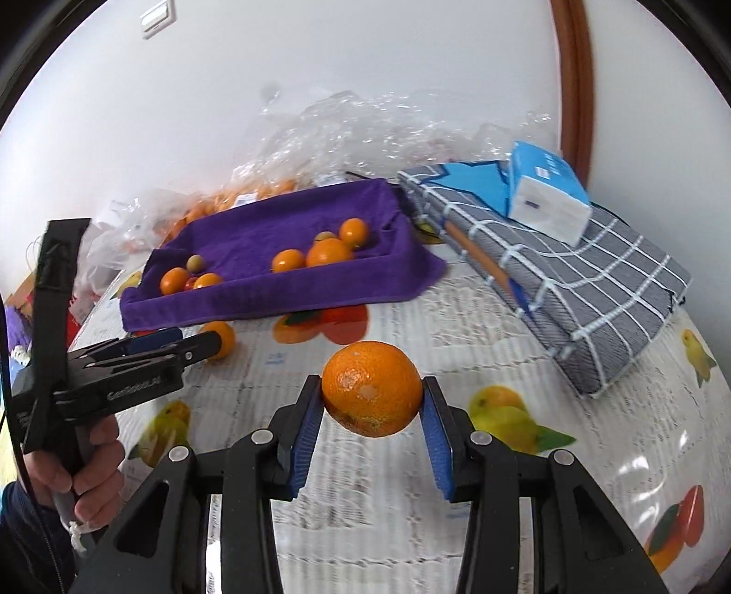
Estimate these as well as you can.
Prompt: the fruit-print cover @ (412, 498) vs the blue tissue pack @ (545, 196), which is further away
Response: blue tissue pack

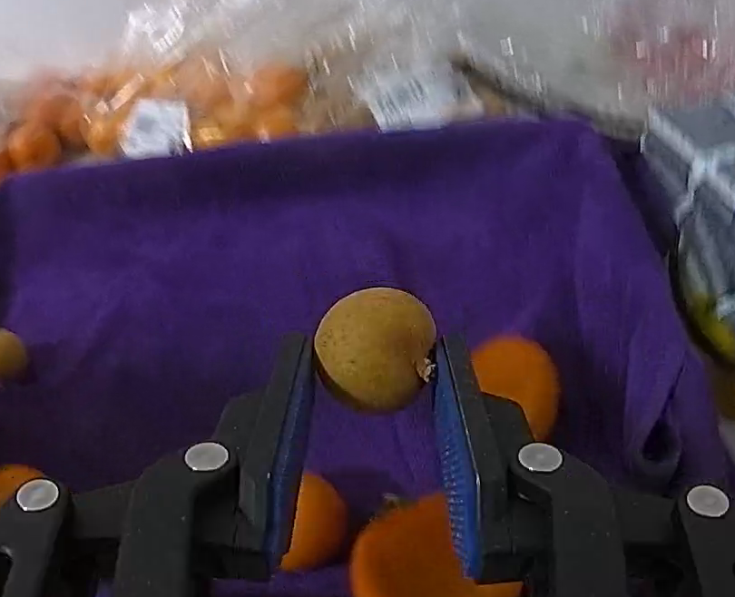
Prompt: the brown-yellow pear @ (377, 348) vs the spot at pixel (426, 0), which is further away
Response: spot at pixel (426, 0)

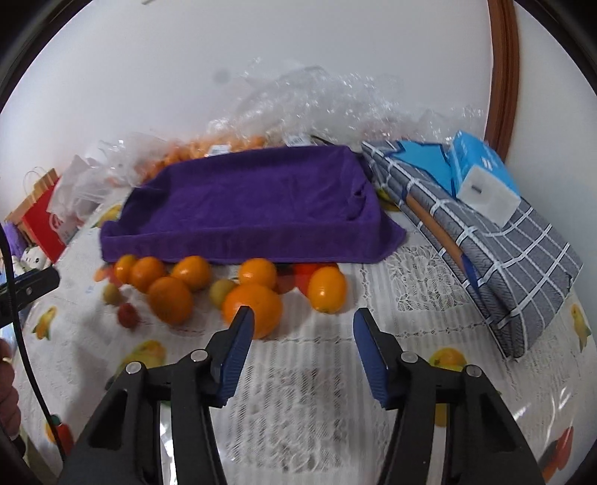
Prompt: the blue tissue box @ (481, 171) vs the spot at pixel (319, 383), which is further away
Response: blue tissue box @ (481, 171)

